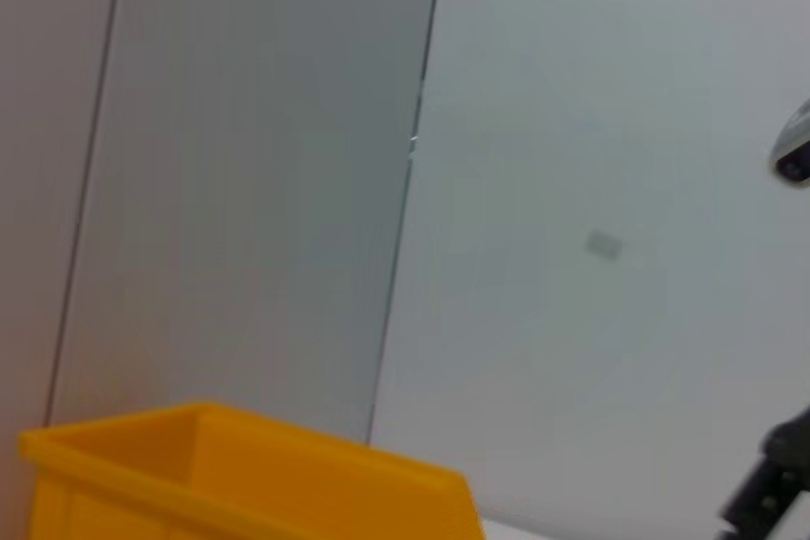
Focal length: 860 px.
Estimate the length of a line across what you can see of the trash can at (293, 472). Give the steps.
True size: about 21.2 cm
Edges: (36, 472), (455, 472)
Size in pixels = 455 - 36 = 419 px
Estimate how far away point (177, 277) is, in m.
0.541
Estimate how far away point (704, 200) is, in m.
0.743
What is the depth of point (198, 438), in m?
0.530
